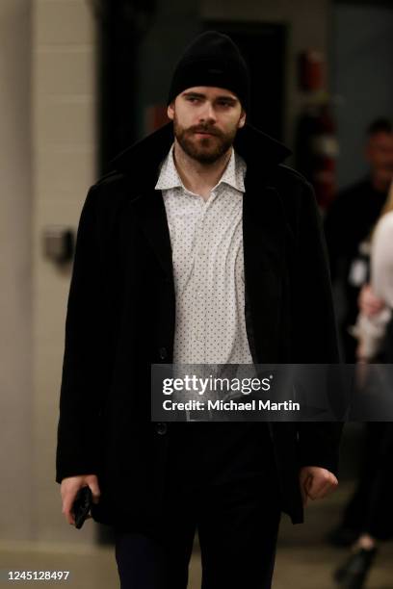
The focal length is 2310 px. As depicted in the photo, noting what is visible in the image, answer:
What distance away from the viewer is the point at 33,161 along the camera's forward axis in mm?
9673

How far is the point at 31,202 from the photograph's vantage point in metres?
9.73

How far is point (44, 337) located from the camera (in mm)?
9652

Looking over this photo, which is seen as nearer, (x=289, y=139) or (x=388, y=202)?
(x=388, y=202)

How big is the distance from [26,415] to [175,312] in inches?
196

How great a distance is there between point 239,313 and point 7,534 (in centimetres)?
504

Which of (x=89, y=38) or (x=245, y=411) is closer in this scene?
(x=245, y=411)

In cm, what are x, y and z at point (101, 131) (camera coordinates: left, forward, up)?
(39, 953, 67)

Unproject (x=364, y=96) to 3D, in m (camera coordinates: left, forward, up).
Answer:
(-1.07, 14.74, 1.26)

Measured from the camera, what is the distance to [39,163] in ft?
31.3

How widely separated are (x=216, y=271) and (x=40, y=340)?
4.70m

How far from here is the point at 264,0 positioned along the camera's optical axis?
12653 mm

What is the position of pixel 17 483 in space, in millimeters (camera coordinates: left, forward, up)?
(766, 9924, -811)

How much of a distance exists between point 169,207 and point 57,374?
182 inches

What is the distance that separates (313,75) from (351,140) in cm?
172

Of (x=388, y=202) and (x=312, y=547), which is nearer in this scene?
(x=388, y=202)

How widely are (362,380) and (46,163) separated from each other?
12.0ft

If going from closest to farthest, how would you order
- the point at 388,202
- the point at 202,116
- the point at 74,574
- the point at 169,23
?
the point at 202,116, the point at 388,202, the point at 74,574, the point at 169,23

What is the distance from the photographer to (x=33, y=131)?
9.60 m

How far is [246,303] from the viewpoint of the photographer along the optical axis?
5.00 m

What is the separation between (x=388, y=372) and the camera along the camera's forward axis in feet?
22.9

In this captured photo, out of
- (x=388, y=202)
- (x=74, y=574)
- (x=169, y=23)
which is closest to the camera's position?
(x=388, y=202)

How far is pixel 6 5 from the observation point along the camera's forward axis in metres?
9.53
